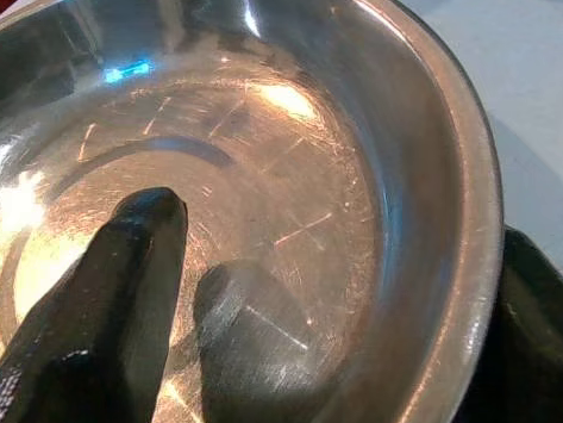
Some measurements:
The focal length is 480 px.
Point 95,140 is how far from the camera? 15.8 cm
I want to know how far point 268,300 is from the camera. 11.0 cm
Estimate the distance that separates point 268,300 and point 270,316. 0.4 cm
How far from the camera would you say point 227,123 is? 14.6 cm
